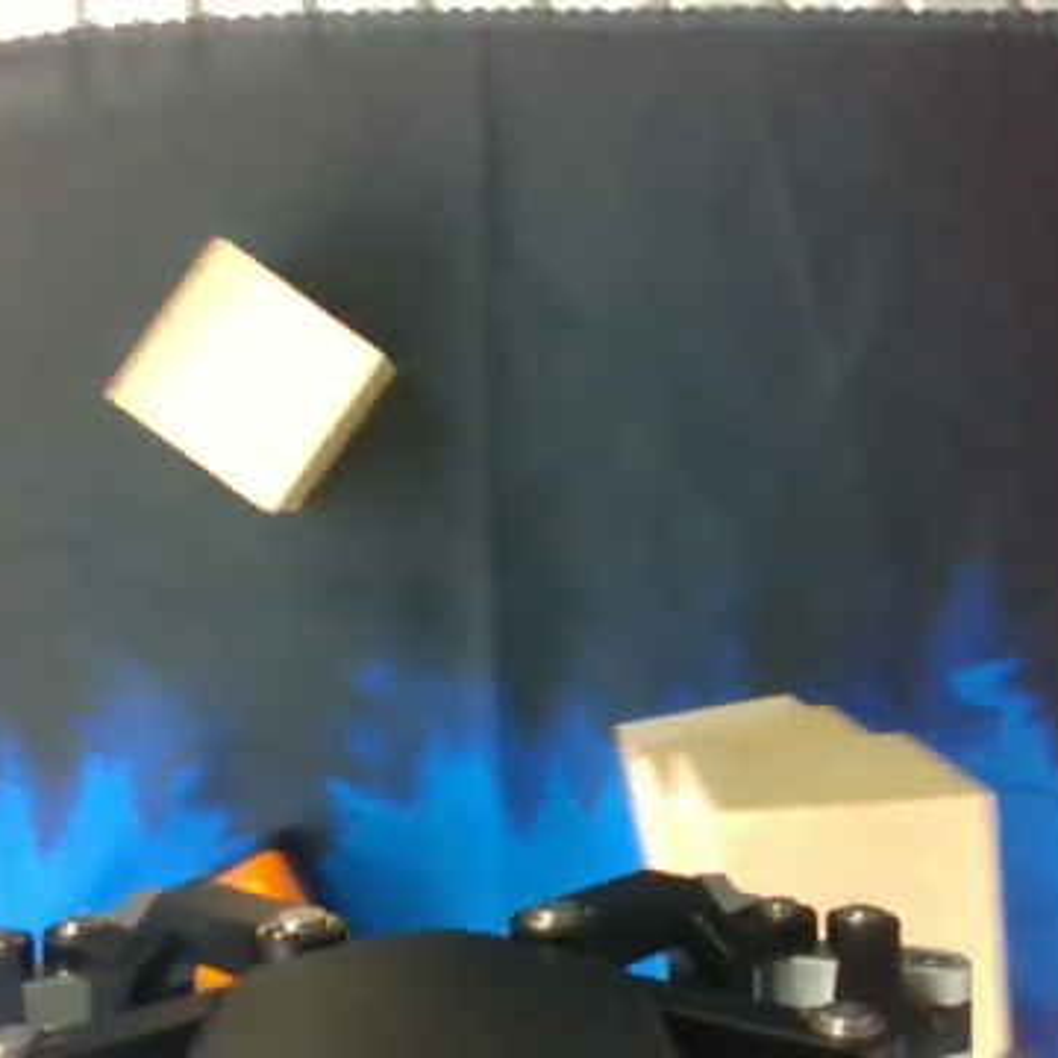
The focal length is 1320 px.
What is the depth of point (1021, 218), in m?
0.455
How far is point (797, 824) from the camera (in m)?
0.287
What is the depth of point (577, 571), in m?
0.465
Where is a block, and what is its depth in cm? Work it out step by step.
Location: (251, 380)
Edge pixels: (195, 459), (307, 301)
Size in pixels = √((307 − 195)² + (459 − 301)²) = 194 px
Actual size ≈ 6.0 cm
Depth = focal length × actual size ÷ size in pixels = 1320 × 6.0 ÷ 194 = 40.8 cm
